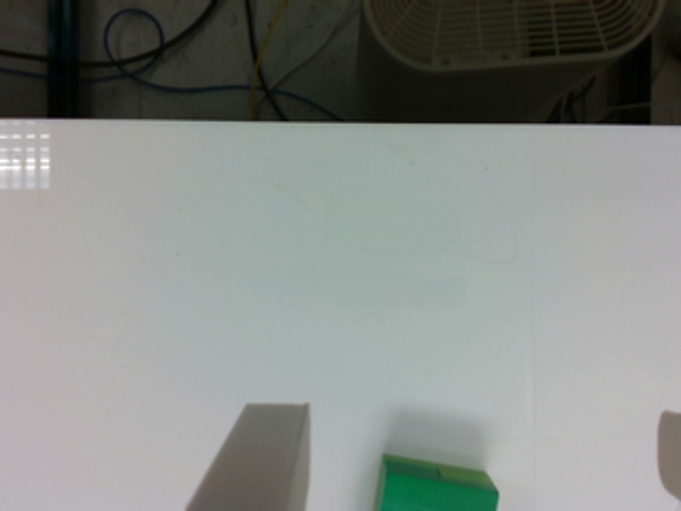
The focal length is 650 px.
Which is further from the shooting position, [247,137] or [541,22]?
[541,22]

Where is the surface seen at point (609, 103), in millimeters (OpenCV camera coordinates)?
(523, -296, 1289)

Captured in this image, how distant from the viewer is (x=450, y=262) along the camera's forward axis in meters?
0.364

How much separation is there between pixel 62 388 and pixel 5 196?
0.362 feet

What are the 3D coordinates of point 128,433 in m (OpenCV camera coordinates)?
(-0.118, 0.099, 0.364)

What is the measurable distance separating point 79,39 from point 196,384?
1.083 m

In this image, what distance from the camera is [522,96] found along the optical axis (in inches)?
40.73

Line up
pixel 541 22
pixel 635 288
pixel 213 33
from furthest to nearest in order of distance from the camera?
pixel 213 33 → pixel 541 22 → pixel 635 288

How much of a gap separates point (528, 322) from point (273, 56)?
3.303 ft

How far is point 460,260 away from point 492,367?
0.062 meters

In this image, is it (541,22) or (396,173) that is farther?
(541,22)

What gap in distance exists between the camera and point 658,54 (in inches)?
49.66

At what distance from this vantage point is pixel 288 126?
0.364 metres

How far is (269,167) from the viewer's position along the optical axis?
0.364 meters

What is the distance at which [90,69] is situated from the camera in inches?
48.99

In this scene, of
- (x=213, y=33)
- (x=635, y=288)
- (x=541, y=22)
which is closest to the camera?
(x=635, y=288)

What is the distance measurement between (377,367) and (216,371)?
0.090 meters

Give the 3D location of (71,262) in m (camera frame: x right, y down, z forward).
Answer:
(-0.150, 0.005, 0.364)

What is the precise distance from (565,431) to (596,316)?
2.60 inches

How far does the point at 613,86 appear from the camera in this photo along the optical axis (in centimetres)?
128.8

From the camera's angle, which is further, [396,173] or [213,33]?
[213,33]

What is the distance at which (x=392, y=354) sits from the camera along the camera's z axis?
0.364 metres

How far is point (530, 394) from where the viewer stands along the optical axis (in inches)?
14.33
